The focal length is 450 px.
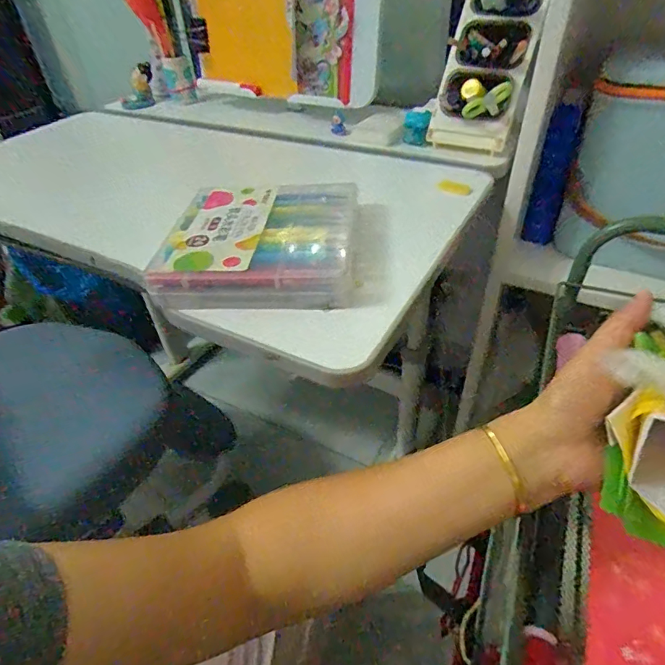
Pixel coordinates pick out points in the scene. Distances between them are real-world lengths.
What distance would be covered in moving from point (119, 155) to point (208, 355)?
0.530 meters

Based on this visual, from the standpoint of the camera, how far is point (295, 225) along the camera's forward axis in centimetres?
43.4

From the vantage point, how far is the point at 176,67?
0.834 meters

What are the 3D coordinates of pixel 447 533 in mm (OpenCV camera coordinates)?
(74, 130, 291)

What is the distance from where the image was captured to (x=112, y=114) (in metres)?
0.850

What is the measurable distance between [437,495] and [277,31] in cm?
88.2

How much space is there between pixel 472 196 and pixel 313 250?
0.232m

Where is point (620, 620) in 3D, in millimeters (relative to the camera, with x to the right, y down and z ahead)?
(199, 199, 311)

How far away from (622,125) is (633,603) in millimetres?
466

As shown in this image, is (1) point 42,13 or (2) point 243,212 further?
(1) point 42,13

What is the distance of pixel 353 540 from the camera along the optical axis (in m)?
0.295

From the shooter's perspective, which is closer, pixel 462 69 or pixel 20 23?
pixel 462 69

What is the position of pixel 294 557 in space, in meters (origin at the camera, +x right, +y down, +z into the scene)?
(-0.025, 0.146, 0.293)

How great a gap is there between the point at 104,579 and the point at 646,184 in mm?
637

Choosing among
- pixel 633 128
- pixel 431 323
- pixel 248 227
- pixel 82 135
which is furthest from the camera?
pixel 82 135

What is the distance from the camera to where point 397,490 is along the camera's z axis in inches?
11.78

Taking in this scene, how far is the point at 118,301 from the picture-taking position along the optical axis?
3.466 ft

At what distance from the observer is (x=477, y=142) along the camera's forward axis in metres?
0.605

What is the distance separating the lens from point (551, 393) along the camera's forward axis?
28.5cm

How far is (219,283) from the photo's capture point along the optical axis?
0.380 m

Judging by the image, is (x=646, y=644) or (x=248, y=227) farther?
(x=248, y=227)

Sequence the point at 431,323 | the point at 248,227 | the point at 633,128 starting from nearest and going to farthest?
the point at 248,227 < the point at 633,128 < the point at 431,323

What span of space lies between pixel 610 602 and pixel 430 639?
0.265 m
